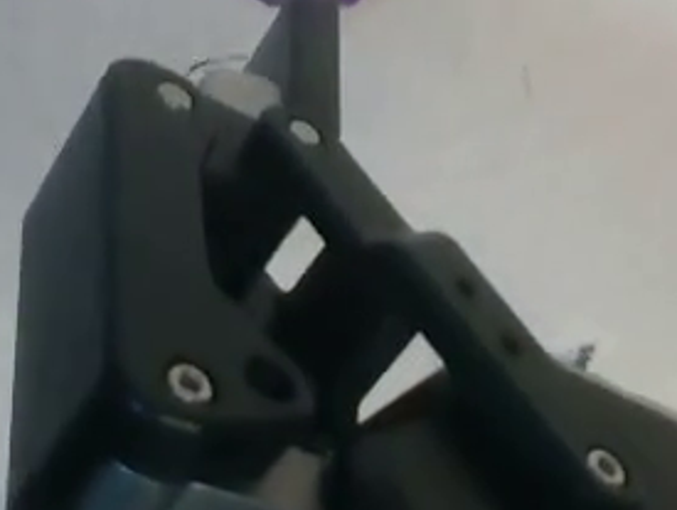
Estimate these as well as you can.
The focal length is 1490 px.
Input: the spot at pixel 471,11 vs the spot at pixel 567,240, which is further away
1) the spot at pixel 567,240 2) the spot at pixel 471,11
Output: 1
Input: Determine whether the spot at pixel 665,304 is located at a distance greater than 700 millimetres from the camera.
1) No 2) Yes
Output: 1
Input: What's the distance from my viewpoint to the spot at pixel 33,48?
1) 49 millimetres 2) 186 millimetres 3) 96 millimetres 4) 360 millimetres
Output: 4
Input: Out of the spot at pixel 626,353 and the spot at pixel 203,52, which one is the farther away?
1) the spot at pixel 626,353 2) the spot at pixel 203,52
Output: 1
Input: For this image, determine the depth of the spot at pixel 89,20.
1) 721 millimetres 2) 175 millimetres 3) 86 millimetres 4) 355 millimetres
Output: 4
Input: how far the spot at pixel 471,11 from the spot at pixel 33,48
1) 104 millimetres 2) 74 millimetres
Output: 1
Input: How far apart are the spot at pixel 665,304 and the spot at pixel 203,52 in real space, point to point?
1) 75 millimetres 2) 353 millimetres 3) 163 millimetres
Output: 3
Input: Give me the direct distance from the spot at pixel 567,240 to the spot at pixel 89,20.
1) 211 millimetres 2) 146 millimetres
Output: 2
